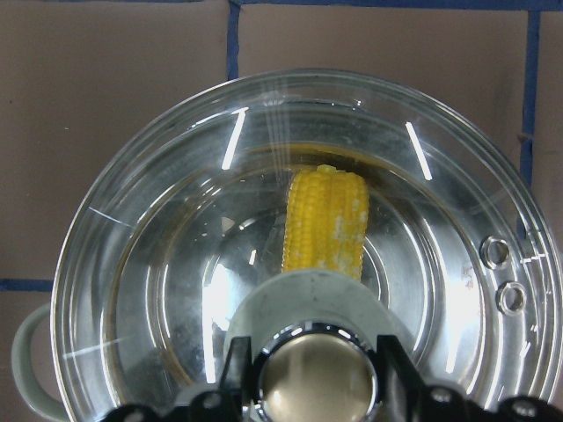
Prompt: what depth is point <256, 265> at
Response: 29.6 cm

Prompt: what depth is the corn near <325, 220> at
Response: 23.9 cm

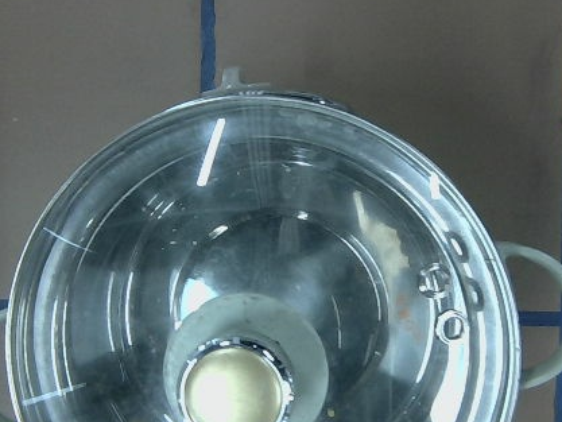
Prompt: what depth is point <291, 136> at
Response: 29.9 cm

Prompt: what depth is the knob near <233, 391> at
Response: 23.3 cm

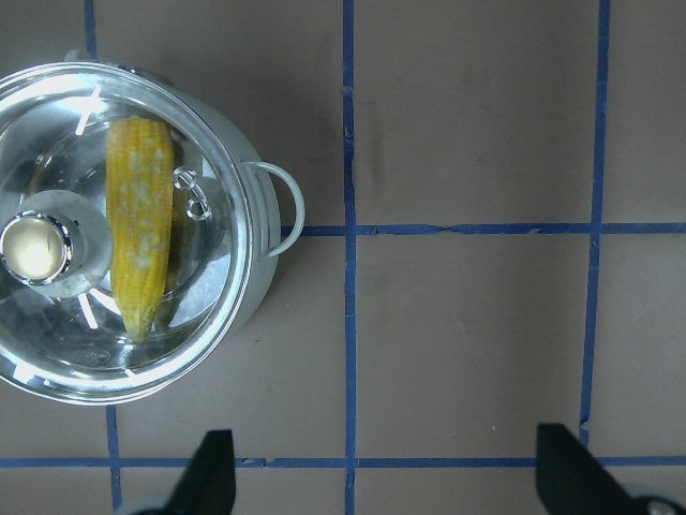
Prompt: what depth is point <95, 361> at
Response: 39.1 cm

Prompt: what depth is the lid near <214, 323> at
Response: 36.6 cm

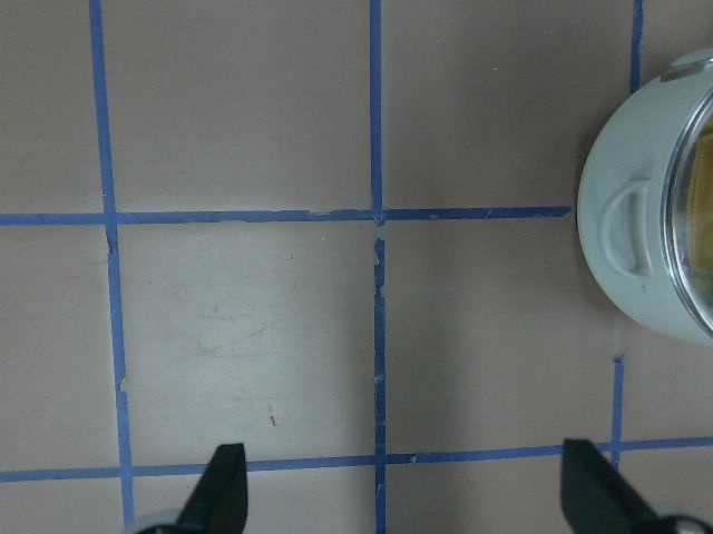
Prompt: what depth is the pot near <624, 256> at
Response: 38.9 cm

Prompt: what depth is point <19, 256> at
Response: 45.2 cm

